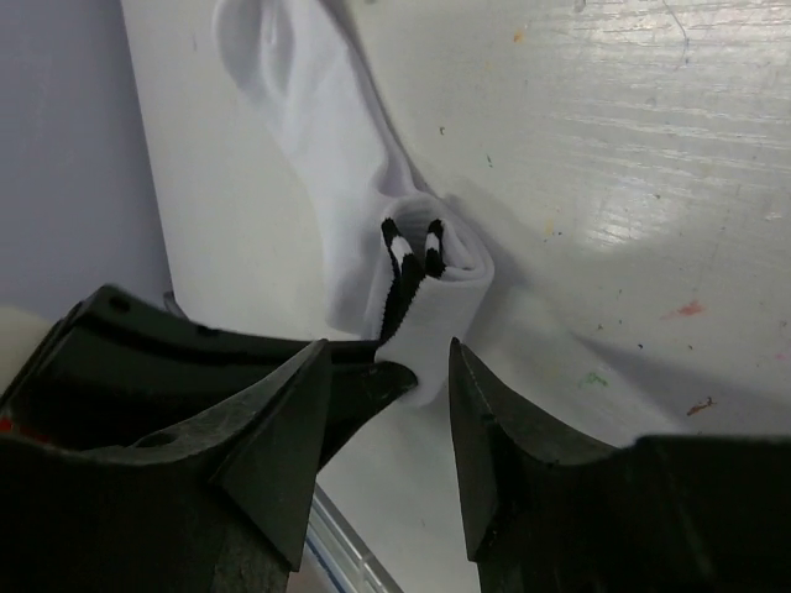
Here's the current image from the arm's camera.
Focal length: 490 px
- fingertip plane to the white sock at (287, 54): 17.5 cm
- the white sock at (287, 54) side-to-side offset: 5.8 cm left
